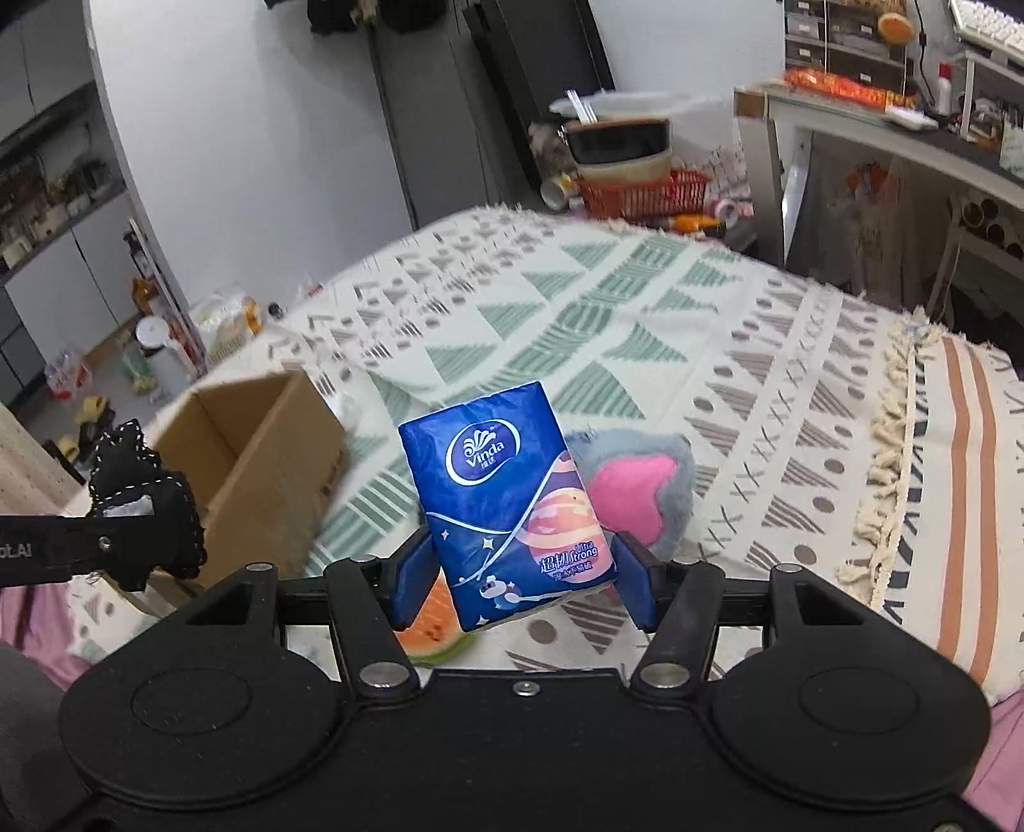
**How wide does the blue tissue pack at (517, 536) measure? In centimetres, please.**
4.4 centimetres.

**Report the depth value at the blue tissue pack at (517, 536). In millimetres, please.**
127 millimetres.

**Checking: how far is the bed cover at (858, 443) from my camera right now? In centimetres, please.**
32.6 centimetres.

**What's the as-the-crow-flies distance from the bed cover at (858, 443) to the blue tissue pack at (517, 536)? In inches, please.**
13.5 inches.

